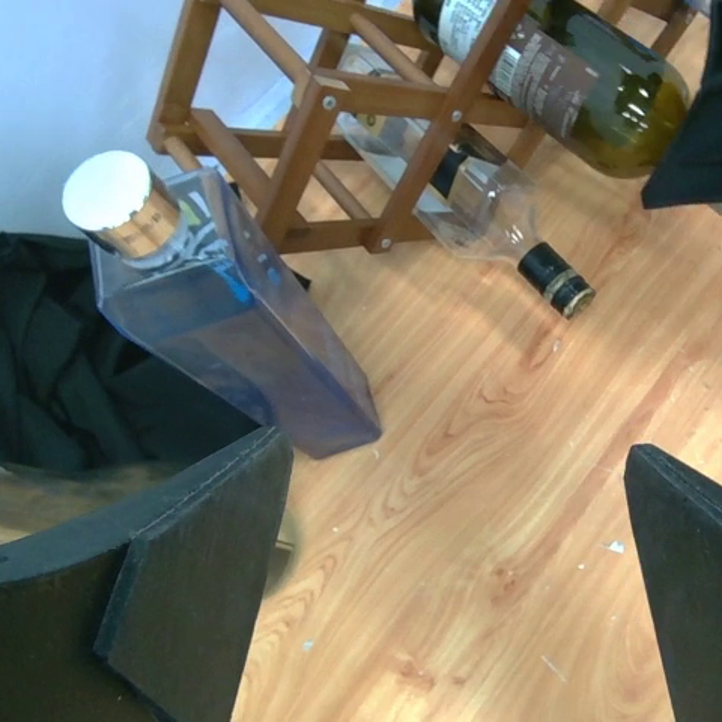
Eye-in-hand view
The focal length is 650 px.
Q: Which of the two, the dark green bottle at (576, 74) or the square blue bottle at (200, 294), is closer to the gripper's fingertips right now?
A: The square blue bottle
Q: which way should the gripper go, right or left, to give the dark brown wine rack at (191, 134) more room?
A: Right
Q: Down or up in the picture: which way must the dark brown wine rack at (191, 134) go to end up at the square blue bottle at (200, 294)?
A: Down
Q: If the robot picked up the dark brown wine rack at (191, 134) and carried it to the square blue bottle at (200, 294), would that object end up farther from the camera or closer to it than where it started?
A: Closer
